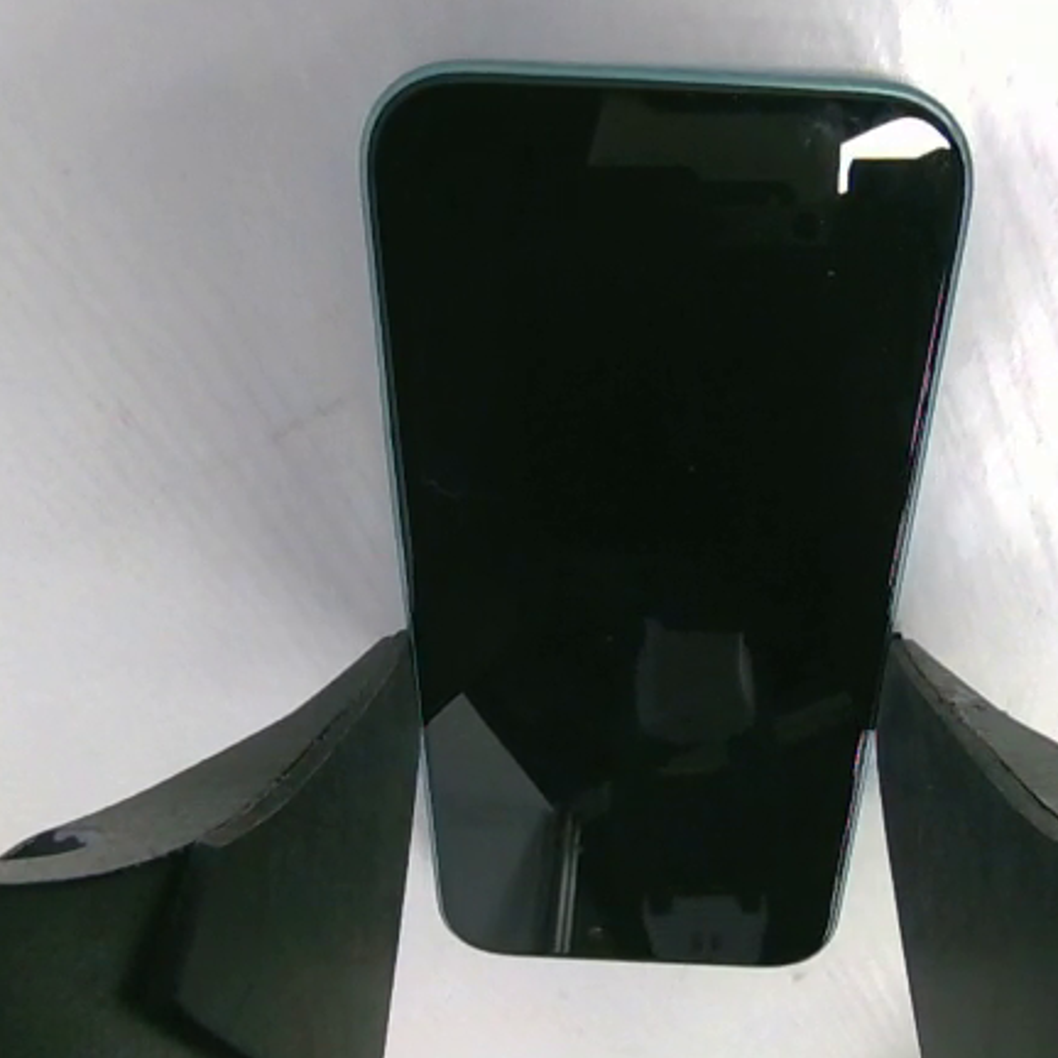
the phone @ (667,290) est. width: 6.8 cm.
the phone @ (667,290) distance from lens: 11.5 cm.
